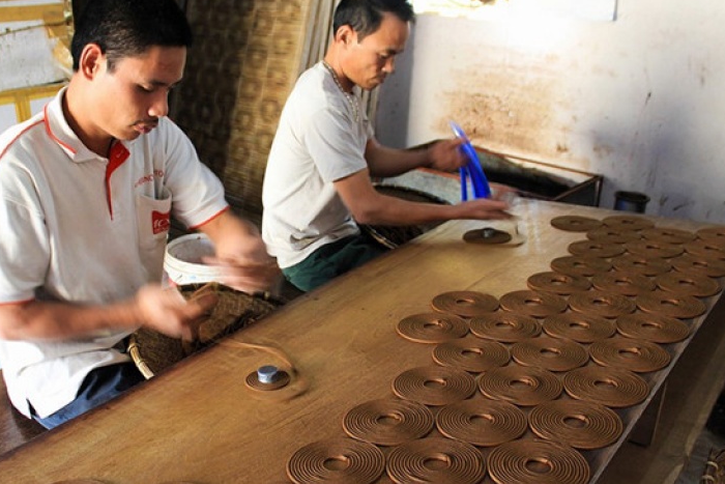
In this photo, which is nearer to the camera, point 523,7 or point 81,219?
point 81,219

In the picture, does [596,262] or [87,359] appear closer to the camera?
[87,359]

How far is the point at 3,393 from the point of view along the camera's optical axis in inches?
78.2

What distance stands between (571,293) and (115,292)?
1188 mm

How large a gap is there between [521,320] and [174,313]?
86 cm

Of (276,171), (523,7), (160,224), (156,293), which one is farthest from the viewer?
(523,7)

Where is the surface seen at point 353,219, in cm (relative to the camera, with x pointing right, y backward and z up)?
(-3, -283, 8)

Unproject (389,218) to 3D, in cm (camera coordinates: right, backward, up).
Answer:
(9, -257, 8)

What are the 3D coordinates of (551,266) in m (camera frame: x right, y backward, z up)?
(0.54, -2.31, -0.07)

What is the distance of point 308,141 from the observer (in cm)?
258

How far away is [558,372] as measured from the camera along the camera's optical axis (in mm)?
1762

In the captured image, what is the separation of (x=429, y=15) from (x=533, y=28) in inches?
23.7

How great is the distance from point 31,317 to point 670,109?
3022mm

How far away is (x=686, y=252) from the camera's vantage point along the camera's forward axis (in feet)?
8.12

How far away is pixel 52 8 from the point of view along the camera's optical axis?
3274mm

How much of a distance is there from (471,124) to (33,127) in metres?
2.93

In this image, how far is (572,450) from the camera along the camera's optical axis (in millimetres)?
1501

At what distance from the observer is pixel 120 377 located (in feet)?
6.08

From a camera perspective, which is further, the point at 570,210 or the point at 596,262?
the point at 570,210

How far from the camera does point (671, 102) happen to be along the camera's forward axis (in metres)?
3.67

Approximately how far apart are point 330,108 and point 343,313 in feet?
2.70

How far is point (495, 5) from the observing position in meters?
4.07

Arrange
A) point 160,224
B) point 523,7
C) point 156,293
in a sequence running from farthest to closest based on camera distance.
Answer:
1. point 523,7
2. point 160,224
3. point 156,293
